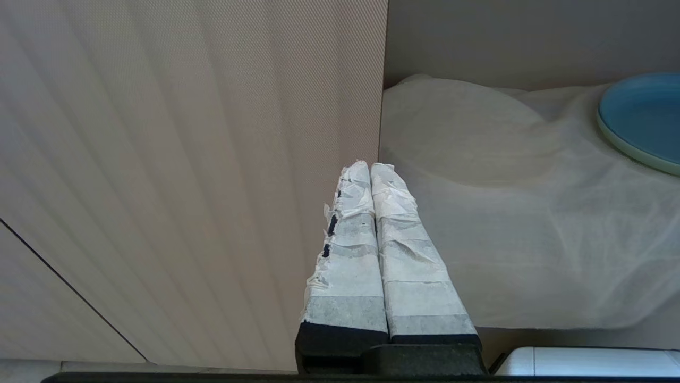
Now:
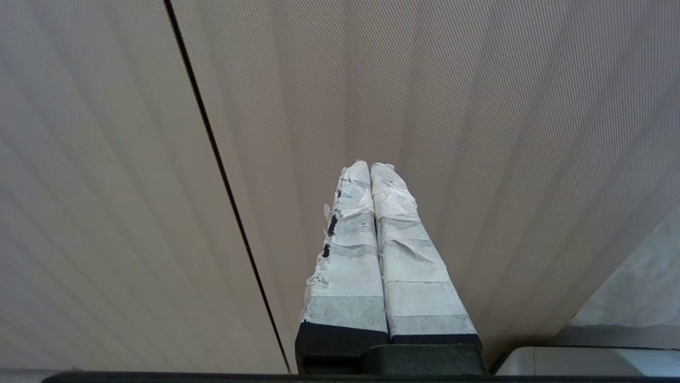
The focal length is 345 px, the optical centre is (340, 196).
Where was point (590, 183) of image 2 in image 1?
[276, 179]
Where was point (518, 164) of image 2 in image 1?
[188, 159]
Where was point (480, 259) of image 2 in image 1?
[224, 255]
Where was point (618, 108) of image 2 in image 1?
[244, 102]
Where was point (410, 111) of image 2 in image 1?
[42, 106]
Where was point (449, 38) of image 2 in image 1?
[22, 31]
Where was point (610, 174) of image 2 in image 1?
[290, 170]
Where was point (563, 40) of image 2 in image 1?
[138, 34]
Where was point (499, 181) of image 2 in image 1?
[183, 176]
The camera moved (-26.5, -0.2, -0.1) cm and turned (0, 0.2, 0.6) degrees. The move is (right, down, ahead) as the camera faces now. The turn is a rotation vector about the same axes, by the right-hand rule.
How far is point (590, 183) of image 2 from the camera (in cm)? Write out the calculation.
Match in image 1: (276, 179)
Lens distortion: small
Corrected for the turn = (276, 179) rotated by (0, -0.2, -0.6) degrees = (275, 180)
Shift in x = 275 - 590 = -315 px
Pixels from centre = 275 - 340 = -65 px
Depth = (focal length × move right - pixels from centre × move ahead) / shift = (345 × (-26.5) - (-65) × (-0.1)) / (-315) = (-9142.5 - 6.5) / (-315) = -9149 / (-315) = 29.0 cm
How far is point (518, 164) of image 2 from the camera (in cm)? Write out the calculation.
Match in image 1: (188, 159)
Lens distortion: small
Corrected for the turn = (188, 159) rotated by (0, -0.2, -0.6) degrees = (186, 161)
Shift in x = 186 - 518 = -332 px
Pixels from centre = 186 - 340 = -154 px
Depth = (focal length × move right - pixels from centre × move ahead) / shift = (345 × (-26.5) - (-154) × (-0.1)) / (-332) = (-9142.5 - 15.4) / (-332) = -9157.9 / (-332) = 27.6 cm
